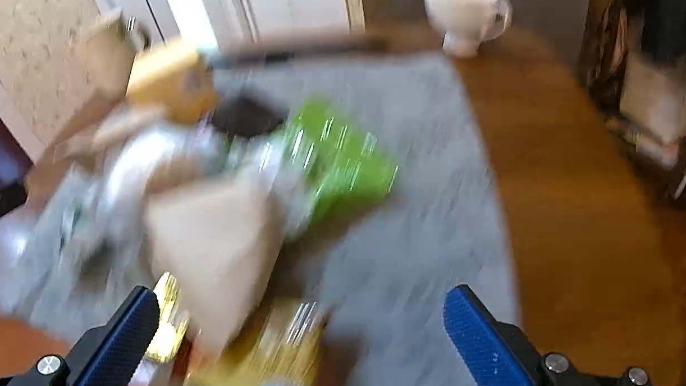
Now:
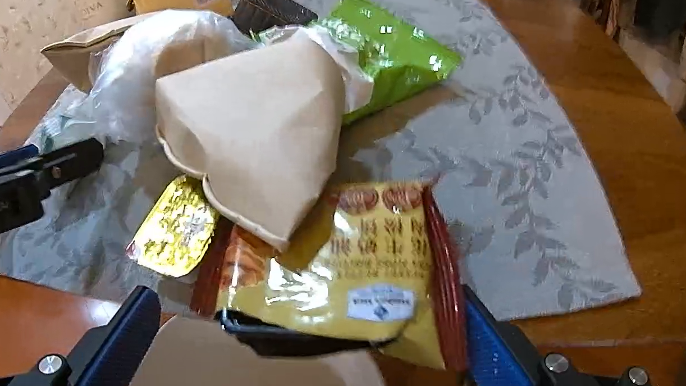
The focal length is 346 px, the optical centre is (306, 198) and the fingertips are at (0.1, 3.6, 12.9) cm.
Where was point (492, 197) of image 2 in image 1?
[400, 309]
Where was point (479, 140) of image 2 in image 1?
[405, 253]
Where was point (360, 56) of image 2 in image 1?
[308, 178]
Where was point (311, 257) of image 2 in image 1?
[242, 357]
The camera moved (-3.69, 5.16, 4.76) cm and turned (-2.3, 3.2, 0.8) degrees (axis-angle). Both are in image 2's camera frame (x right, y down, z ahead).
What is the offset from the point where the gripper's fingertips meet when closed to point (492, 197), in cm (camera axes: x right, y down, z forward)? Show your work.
Match in image 1: (400, 309)
Lens distortion: too large to triangulate
Estimated depth ≈ 13.1 cm
Right of the camera ≈ 7.9 cm
Down from the camera ≈ -0.1 cm
From the fingertips = (right, down, depth) - fingertips = (7.9, -0.1, 13.1) - (0.1, 3.6, 12.9) = (7.8, -3.7, 0.2) cm
If I closed now, would that point be between the fingertips? no
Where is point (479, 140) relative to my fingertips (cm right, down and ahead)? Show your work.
Match in image 1: (405, 253)
Lens distortion: too large to triangulate
Estimated depth ≈ 15.0 cm
Right of the camera ≈ 8.3 cm
Down from the camera ≈ -2.8 cm
From the fingertips = (right, down, depth) - fingertips = (8.3, -2.8, 15.0) - (0.1, 3.6, 12.9) = (8.2, -6.4, 2.1) cm
If I closed now, would that point be between the fingertips? no
